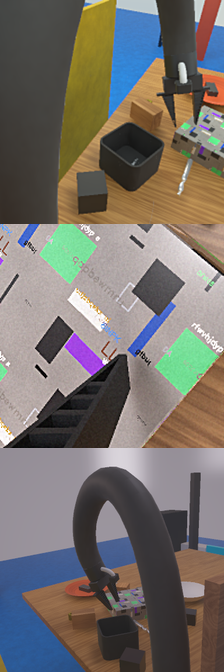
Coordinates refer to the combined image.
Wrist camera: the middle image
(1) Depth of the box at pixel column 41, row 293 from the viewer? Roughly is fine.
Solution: 0.15 m.
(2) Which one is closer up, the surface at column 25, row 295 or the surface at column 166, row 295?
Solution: The surface at column 166, row 295.
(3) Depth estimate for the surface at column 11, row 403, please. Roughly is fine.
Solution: 0.17 m.
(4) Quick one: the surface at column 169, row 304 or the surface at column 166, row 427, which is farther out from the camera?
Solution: The surface at column 166, row 427.
